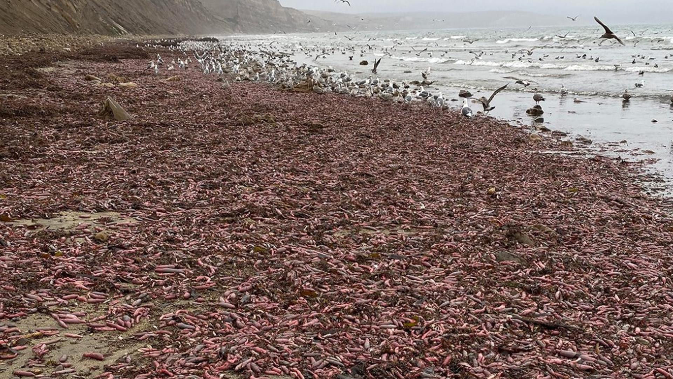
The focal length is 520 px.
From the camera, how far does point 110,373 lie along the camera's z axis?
3730mm

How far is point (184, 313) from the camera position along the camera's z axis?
184 inches

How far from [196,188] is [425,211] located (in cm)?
359

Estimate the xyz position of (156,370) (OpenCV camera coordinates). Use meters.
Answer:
(-1.32, 1.32, 3.81)

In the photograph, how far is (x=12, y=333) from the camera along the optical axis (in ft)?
13.3

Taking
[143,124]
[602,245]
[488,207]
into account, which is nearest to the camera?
[602,245]

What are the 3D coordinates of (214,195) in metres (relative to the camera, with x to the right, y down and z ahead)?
(-1.86, 0.09, 7.98)

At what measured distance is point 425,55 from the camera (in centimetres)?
5488

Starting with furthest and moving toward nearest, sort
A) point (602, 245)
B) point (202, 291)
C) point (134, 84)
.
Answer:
point (134, 84)
point (602, 245)
point (202, 291)

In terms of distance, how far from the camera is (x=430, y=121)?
16.6m

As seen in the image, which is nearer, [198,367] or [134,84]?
[198,367]

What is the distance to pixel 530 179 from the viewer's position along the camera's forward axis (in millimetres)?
10195

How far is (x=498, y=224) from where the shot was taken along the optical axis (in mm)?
7445

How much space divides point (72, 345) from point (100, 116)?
1054 cm

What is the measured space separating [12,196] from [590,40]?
75.1m

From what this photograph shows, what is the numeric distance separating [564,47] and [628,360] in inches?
2461

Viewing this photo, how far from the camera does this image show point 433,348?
442 cm

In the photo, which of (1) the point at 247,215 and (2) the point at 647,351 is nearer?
(2) the point at 647,351

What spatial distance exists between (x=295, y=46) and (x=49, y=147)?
71.0m

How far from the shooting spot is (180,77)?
25219 millimetres

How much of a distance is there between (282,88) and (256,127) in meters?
10.3

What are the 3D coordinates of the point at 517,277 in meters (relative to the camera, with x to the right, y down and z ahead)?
(2.03, 0.98, 5.87)

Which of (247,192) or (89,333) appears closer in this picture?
(89,333)
